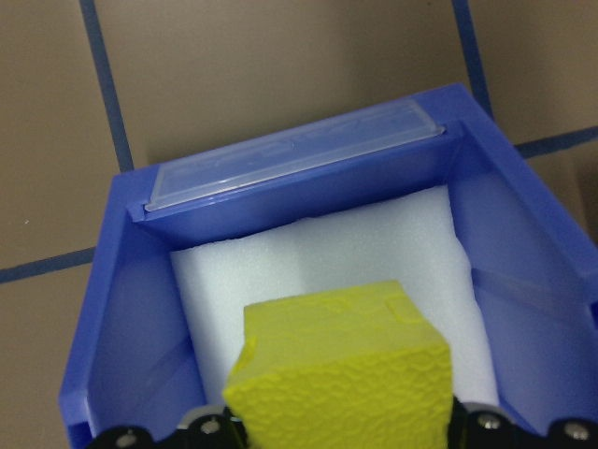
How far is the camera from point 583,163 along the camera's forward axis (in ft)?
1.007

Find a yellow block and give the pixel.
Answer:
[338, 370]

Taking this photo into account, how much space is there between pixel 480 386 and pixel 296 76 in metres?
0.246

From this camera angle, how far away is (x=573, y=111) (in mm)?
306

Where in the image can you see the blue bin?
(121,309)

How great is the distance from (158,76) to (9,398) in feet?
0.875

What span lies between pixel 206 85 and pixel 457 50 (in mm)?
183

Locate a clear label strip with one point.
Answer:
[291,159]

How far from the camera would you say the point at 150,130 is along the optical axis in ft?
1.045

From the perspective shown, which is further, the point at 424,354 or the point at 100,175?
the point at 100,175

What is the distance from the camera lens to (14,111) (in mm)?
320

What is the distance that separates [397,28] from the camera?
0.315m

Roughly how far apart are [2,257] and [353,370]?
31.1 cm

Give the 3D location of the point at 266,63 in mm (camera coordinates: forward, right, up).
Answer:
(319, -27, 119)

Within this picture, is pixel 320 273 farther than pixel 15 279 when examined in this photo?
No

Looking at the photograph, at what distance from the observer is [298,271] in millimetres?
282

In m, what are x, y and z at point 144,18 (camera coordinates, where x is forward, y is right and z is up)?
(0.315, -0.116, 0.151)

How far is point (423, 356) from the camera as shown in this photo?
12.1 centimetres

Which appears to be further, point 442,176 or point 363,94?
point 363,94

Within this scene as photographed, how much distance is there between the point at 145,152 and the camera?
0.318 metres
